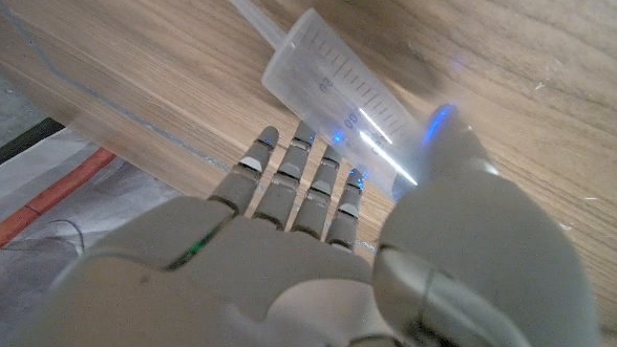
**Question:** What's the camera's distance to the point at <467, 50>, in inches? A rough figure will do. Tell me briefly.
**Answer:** Depth: 5 inches.

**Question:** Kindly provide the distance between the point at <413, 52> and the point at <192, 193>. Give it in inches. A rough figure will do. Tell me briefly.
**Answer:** About 21 inches, straight-line.

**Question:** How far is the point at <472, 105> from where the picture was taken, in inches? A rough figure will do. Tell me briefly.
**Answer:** Around 5 inches.

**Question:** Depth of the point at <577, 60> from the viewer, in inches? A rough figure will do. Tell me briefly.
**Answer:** Looks like 4 inches.

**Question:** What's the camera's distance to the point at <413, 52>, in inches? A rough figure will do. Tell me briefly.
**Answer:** 5 inches or so.

